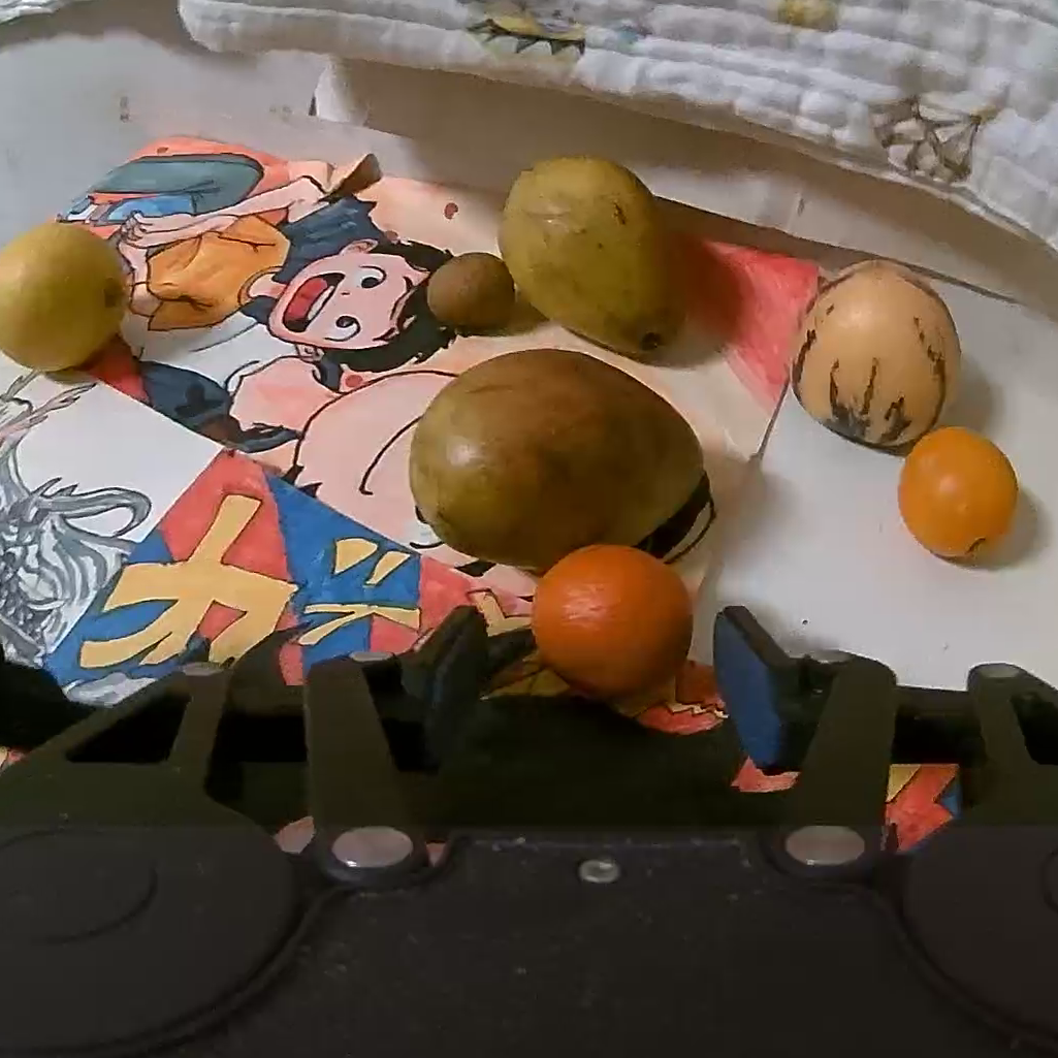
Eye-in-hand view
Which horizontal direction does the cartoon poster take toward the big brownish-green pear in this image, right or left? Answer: Right
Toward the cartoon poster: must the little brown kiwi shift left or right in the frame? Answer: Left
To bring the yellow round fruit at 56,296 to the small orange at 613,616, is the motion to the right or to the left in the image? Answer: Right
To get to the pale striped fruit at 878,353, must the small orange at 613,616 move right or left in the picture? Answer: Right
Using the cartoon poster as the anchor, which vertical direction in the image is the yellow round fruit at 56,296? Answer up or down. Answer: Up
